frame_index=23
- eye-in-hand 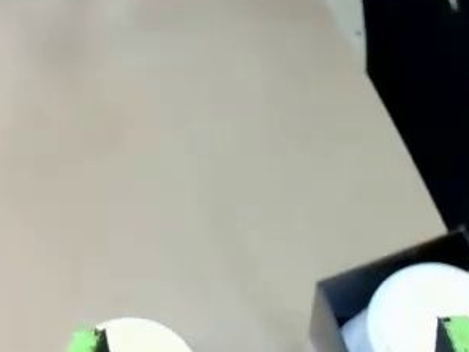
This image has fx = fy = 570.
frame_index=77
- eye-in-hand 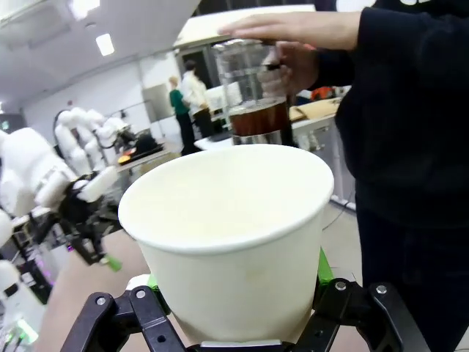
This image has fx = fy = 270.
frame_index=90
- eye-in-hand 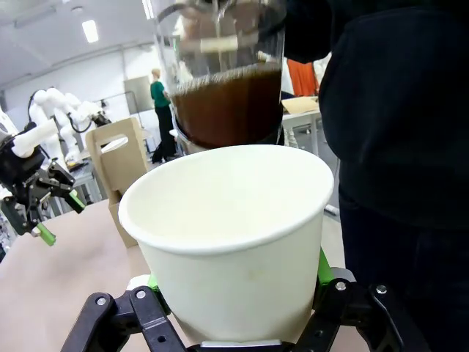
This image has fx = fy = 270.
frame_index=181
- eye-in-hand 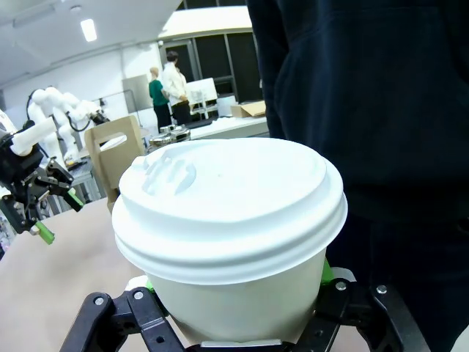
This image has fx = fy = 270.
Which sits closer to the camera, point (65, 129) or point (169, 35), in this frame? point (65, 129)
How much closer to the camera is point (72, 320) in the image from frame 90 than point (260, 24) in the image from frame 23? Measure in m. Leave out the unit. 0.370
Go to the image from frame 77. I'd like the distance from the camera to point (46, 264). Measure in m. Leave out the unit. 1.907
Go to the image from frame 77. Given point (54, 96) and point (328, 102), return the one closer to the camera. point (328, 102)
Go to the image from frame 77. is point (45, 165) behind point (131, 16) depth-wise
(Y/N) N
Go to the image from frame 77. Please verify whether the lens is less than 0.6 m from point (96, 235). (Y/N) Y
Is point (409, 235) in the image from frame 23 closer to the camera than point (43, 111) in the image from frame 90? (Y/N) Y
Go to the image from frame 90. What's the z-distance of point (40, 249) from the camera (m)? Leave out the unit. 0.520
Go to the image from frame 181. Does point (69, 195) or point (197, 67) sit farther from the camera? point (197, 67)
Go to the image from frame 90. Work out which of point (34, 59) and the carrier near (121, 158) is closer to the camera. carrier near (121, 158)
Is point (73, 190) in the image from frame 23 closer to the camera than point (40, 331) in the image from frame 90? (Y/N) N
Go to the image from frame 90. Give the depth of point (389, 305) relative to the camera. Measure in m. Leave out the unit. 0.088
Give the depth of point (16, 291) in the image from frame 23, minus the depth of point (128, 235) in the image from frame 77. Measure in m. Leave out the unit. -0.259
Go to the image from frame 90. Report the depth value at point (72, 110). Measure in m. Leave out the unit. 1.870
